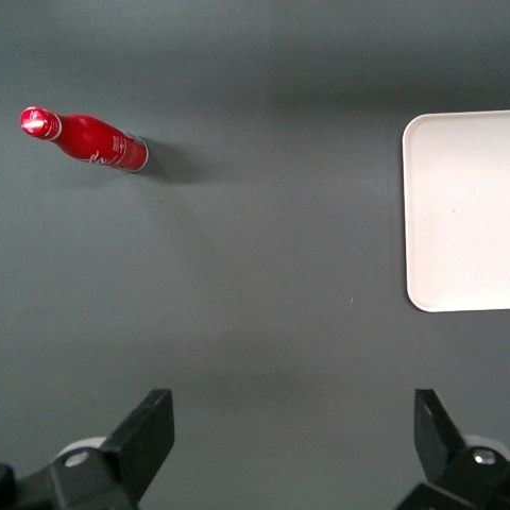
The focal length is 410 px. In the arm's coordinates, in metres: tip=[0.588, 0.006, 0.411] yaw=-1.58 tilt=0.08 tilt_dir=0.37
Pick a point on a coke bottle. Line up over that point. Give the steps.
Coke bottle: pixel (95, 141)
Going straight down, the gripper lands at: (318, 276)
Gap right in the picture ≈ -0.242 m
Gap up in the picture ≈ 0.166 m
Picture right, in the arm's axes = (cos(yaw), sin(yaw)) = (cos(-1.58), sin(-1.58)) = (-0.009, -1.000)
Picture up, in the arm's axes = (-sin(yaw), cos(yaw)) = (1.000, -0.009)
Move = gap right × picture right + gap up × picture up = -0.242 × (-0.009, -1.000) + 0.166 × (1.000, -0.009) = (0.168, 0.241) m
New position = tip + move = (0.588, 0.006) + (0.168, 0.241) = (0.756, 0.247) m
Distance to move = √(0.168² + 0.241²) = 0.294 m
Lined up before the move (within 0.02 m)? 0.294 ≥ 0.02, so no
